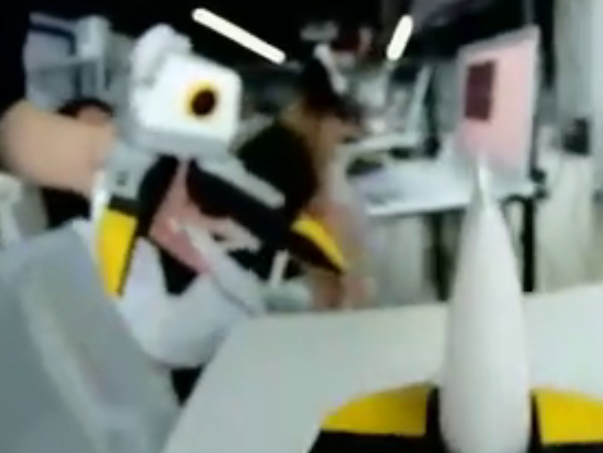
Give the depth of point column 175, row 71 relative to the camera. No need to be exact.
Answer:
~30 cm.
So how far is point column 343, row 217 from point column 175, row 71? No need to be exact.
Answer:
~153 cm.
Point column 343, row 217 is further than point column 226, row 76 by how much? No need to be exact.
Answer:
~149 cm.
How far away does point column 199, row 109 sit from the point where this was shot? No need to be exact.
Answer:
~32 cm.
